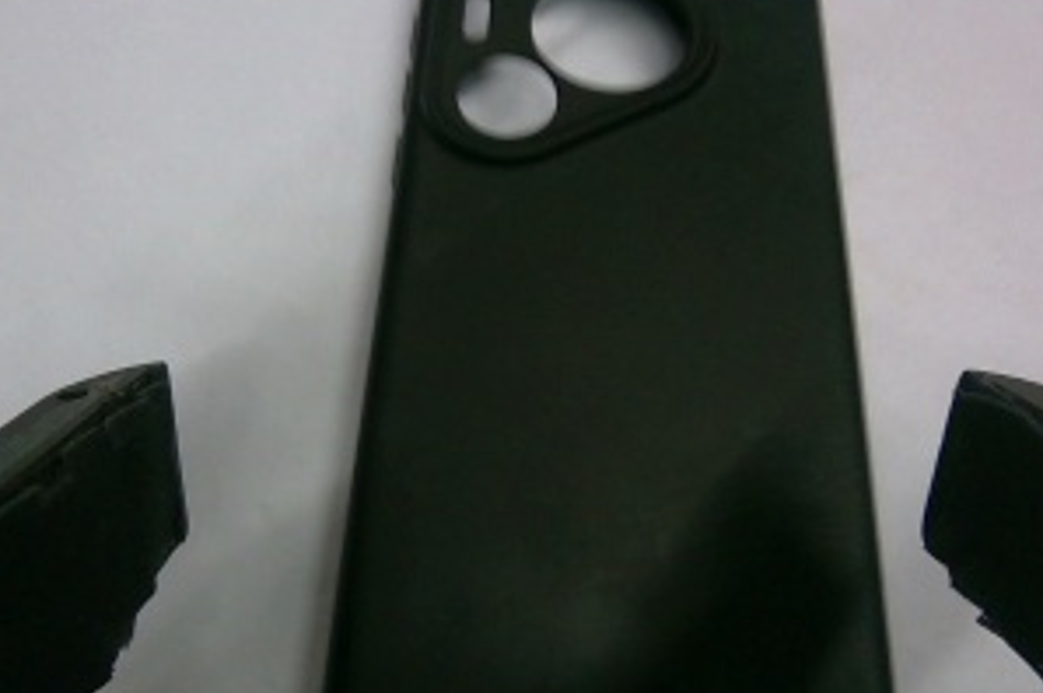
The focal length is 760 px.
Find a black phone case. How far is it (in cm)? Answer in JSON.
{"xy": [610, 621], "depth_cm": 9.1}
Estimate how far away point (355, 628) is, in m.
0.105
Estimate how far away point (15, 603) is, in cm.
6.3
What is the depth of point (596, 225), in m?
0.127
